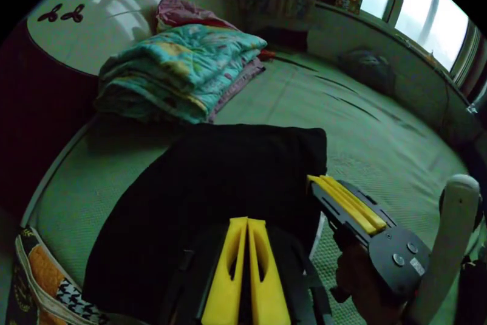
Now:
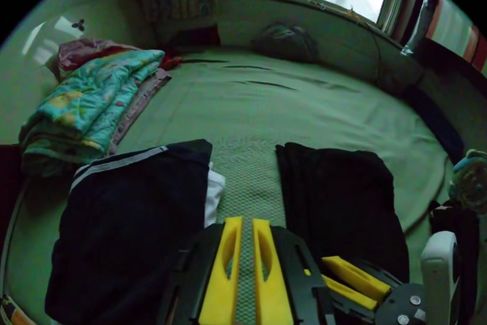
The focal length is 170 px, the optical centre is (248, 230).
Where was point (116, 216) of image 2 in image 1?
[243, 183]
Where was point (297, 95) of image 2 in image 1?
[379, 126]
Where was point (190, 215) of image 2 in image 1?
[313, 207]
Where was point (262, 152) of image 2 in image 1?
[355, 170]
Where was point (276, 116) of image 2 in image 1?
[365, 141]
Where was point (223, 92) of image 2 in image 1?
[318, 101]
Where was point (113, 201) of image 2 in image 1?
[242, 167]
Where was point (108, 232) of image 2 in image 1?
[232, 195]
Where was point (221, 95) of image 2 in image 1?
[317, 104]
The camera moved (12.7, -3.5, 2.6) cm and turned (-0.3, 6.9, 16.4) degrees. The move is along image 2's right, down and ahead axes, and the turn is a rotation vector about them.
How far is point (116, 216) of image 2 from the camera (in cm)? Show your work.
Match in image 1: (243, 183)
Lens distortion: too large to triangulate
Estimated depth ≈ 18.6 cm
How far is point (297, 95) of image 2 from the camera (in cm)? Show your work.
Match in image 1: (379, 126)
Lens distortion: too large to triangulate
Estimated depth ≈ 45.4 cm
